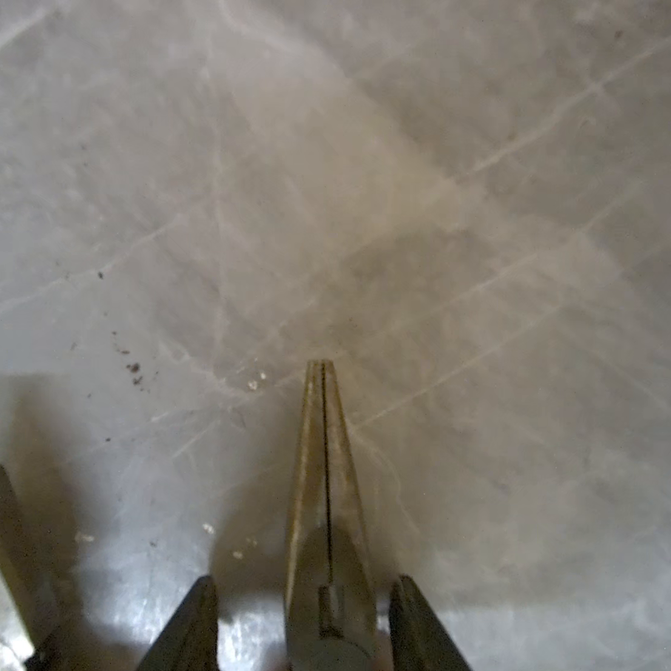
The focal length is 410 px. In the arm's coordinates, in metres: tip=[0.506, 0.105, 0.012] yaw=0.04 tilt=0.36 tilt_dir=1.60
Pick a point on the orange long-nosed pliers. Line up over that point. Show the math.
Orange long-nosed pliers: pixel (324, 504)
Going straight down, the gripper lands at: (299, 599)
Error right in the picture ≈ 0.005 m
Error up in the picture ≈ 0.028 m
Picture right, in the arm's axes = (cos(yaw), sin(yaw)) = (cos(0.04), sin(0.04)) = (0.999, 0.040)
Picture up, in the arm's axes = (-sin(yaw), cos(yaw)) = (-0.040, 0.999)
Move = error right × picture right + error up × picture up = 0.005 × (0.999, 0.040) + 0.028 × (-0.040, 0.999) = (0.004, 0.028) m
New position = tip + move = (0.506, 0.105) + (0.004, 0.028) = (0.510, 0.133) m
Distance to move = √(0.004² + 0.028²) = 0.028 m
Lined up before moving (within 0.02 m)? 0.028 ≥ 0.02, so no
